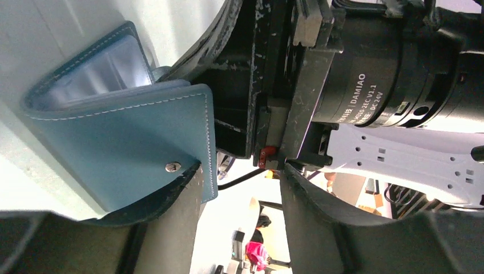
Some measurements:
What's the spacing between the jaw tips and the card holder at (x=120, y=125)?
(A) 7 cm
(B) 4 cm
A
